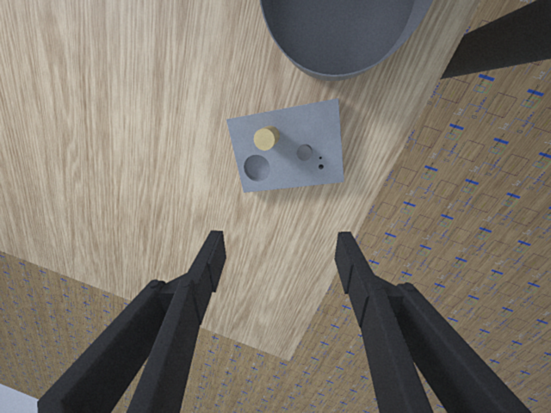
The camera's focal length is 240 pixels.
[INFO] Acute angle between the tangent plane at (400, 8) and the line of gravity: 90 deg
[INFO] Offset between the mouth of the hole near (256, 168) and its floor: 1.6 centimetres
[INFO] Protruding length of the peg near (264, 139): 4.7 centimetres
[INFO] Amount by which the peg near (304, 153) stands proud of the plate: 1.7 centimetres
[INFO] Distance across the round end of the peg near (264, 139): 3.2 centimetres
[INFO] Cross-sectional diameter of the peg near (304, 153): 2.4 centimetres
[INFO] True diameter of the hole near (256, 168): 4.9 centimetres
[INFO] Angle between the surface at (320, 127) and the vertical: 90 deg
